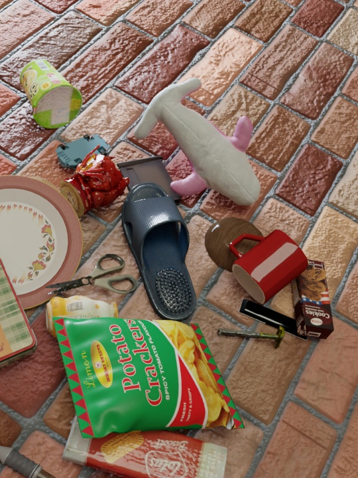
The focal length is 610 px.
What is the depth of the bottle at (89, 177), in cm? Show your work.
Opposite edges: (70, 203), (116, 165)
True size across the view: about 10.4 cm
Size in pixels = sqrt((116 - 70)^2 + (203 - 165)^2) = 60 px
Distance from the camera = focal length * true size / size in pixels = 610 * 10.4 / 60 = 105.7 cm
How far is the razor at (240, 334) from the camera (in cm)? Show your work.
Opposite edges: (218, 334), (285, 331)
True size across the view: about 11.0 cm
Size in pixels = sqrt((285 - 218)^2 + (334 - 331)^2) = 67 px
Distance from the camera = focal length * true size / size in pixels = 610 * 11.0 / 67 = 100.1 cm
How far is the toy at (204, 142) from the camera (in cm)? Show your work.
Opposite edges: (133, 133), (252, 133)
True size across the view: about 22.2 cm
Size in pixels = 252 - 133 = 119 px
Distance from the camera = focal length * true size / size in pixels = 610 * 22.2 / 119 = 113.8 cm
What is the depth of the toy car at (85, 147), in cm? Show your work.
Opposite edges: (59, 163), (108, 144)
True size across the view: about 9.8 cm
Size in pixels = sqrt((108 - 59)^2 + (163 - 144)^2) = 53 px
Distance from the camera = focal length * true size / size in pixels = 610 * 9.8 / 53 = 112.8 cm
